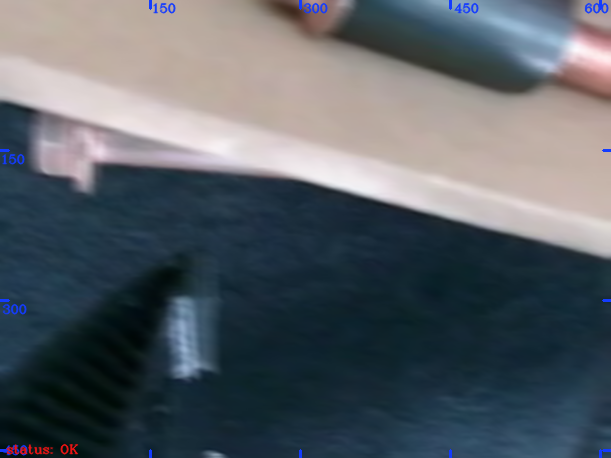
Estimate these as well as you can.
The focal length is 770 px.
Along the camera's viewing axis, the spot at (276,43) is 11cm out.
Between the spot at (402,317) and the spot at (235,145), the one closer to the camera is the spot at (235,145).
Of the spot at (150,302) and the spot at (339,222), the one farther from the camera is the spot at (339,222).
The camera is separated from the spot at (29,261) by 17cm.
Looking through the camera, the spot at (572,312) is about 17cm away.
